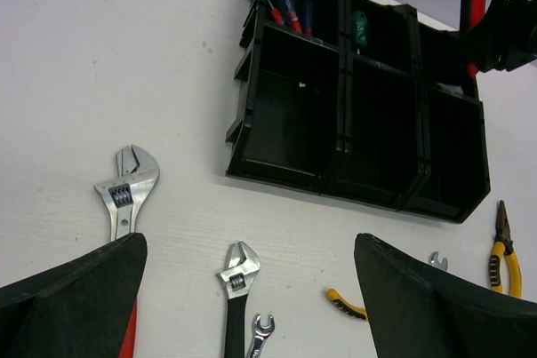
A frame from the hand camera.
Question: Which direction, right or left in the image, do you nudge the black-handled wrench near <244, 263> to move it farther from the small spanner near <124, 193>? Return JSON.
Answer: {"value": "right"}

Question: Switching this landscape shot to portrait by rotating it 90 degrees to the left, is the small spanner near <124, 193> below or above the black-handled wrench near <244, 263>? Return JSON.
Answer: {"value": "below"}

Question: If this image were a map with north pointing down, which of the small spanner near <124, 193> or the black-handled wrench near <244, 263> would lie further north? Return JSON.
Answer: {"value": "the black-handled wrench"}

